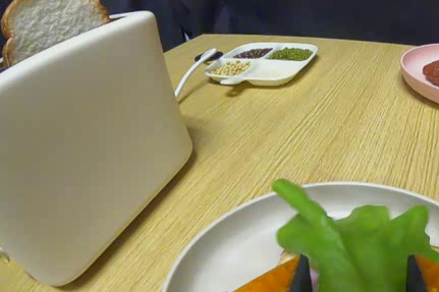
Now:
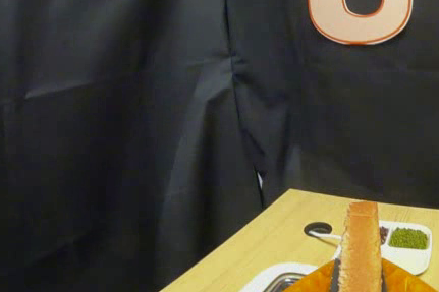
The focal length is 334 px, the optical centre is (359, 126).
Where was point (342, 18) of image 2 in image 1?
out of view
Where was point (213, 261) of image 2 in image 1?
hidden
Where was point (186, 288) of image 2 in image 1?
hidden
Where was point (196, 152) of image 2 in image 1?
hidden
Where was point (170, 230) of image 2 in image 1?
hidden
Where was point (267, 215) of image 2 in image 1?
[172, 56]
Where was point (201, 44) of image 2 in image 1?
out of view
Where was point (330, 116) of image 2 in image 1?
out of view
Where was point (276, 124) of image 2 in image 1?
out of view
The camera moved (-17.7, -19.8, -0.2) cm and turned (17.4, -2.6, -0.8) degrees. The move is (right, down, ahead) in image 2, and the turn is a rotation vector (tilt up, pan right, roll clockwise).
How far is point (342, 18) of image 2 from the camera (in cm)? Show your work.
Same point in image 1: out of view, so can't triangulate
Depth ≈ 79.8 cm
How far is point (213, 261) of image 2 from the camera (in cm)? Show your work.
Same point in image 1: hidden, so can't triangulate
Depth ≈ 49.2 cm
